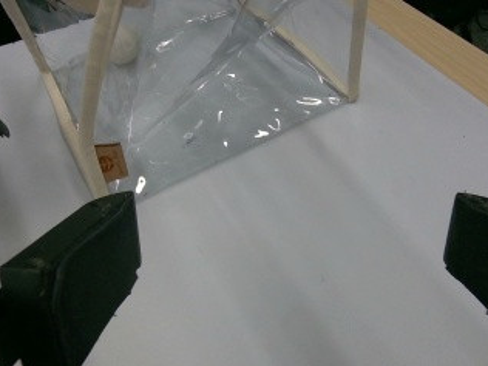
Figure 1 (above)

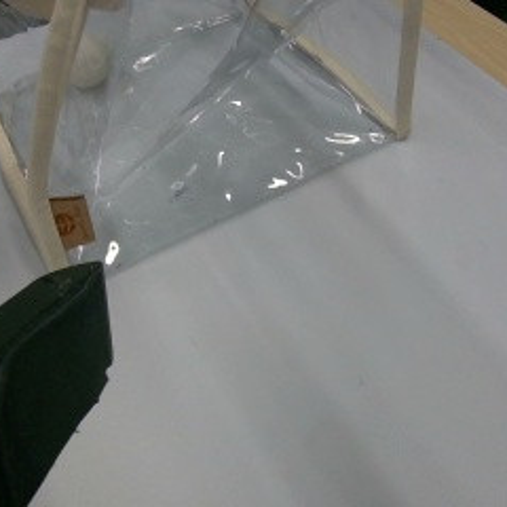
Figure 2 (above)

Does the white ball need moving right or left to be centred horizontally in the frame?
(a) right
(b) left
(a)
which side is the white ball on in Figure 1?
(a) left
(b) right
(a)
